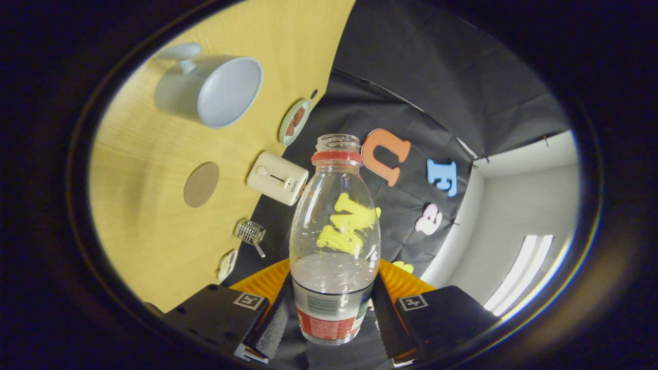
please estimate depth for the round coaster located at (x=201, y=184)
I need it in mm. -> 245 mm or so.
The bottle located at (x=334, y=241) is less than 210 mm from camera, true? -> yes
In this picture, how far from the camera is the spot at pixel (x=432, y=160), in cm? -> Roughly 103.5 cm.
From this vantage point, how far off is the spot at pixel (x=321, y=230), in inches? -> Approximately 3.6 in.
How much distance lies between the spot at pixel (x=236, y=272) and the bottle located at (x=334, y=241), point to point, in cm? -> roughly 106.4 cm
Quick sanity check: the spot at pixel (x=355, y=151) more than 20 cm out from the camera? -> no
